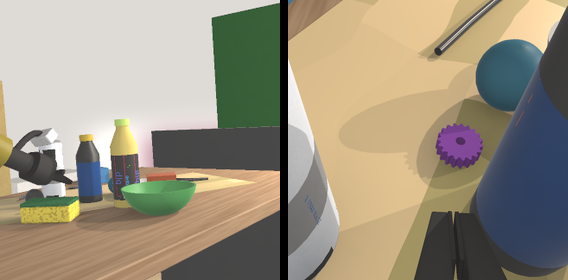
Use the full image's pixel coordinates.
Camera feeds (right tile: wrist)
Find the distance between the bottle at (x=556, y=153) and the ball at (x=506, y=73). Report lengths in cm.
9.5 centimeters
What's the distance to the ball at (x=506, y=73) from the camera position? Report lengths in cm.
16.0 centimeters
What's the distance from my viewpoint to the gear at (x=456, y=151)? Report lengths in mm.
157 millimeters
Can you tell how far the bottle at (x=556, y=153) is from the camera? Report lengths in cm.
7.5 centimeters
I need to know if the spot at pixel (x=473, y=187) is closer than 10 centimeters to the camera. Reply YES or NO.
NO
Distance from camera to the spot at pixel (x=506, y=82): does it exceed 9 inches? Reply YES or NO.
NO
